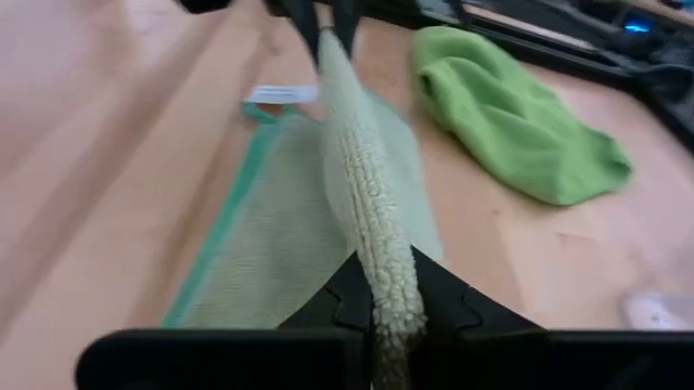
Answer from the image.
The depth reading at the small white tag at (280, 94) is 27.4 centimetres.
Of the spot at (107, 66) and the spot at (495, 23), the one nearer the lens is the spot at (107, 66).
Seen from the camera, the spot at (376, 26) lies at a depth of 41.9 centimetres.
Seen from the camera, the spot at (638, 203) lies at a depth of 30.6 centimetres.
